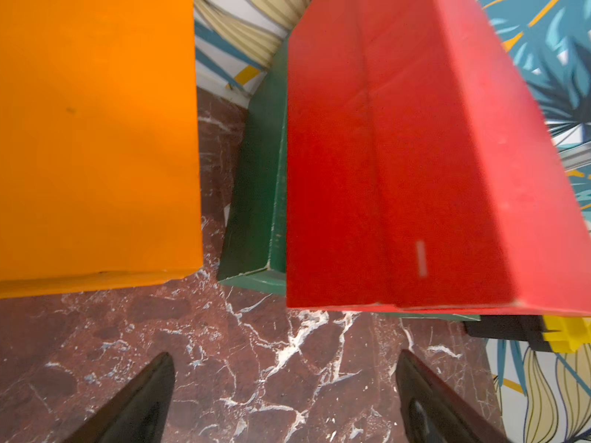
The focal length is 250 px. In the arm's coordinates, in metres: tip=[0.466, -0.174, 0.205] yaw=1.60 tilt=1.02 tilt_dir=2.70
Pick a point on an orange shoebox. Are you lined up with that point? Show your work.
Orange shoebox: at (61, 146)
Where the gripper would land, going straight down: (169, 343)
Gap right in the image ≈ -0.094 m
Gap up in the image ≈ 0.092 m
Image right, in the arm's axes = (cos(yaw), sin(yaw)) = (cos(1.60), sin(1.60)) = (-0.029, 1.000)
Image up, in the arm's axes = (-sin(yaw), cos(yaw)) = (-1.000, -0.029)
Move = gap right · image right + gap up · image up = -0.094 · (-0.029, 1.000) + 0.092 · (-1.000, -0.029) = (-0.089, -0.097) m
Target = tip + move = (0.466, -0.174) + (-0.089, -0.097) = (0.377, -0.271) m
Length of the move = √((-0.089)² + (-0.097)²) = 0.132 m
Lined up (within 0.02 m)? 0.132 ≥ 0.02, so no
